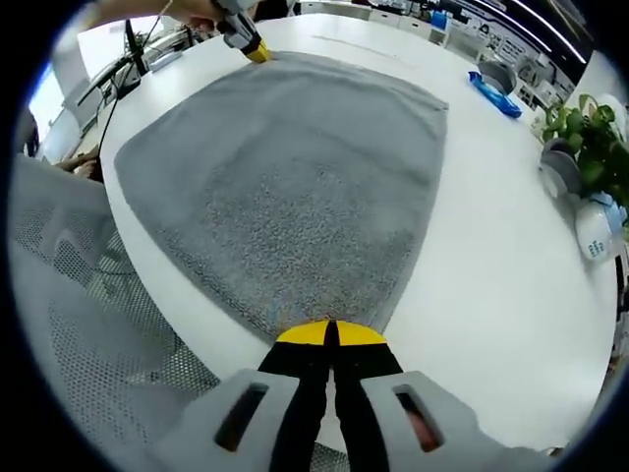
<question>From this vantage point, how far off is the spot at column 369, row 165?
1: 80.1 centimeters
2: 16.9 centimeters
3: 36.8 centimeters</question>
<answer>2: 16.9 centimeters</answer>
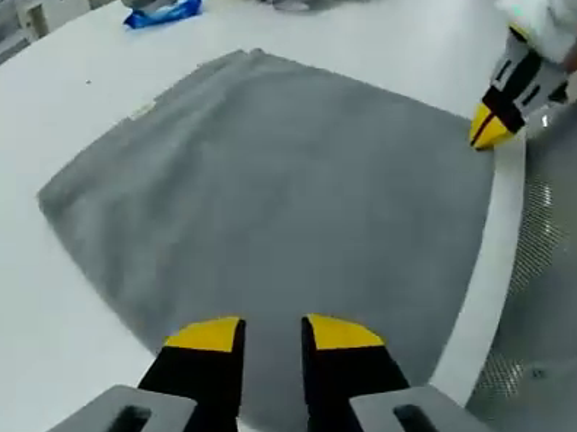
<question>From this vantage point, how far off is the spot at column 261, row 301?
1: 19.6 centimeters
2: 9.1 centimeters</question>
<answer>1: 19.6 centimeters</answer>
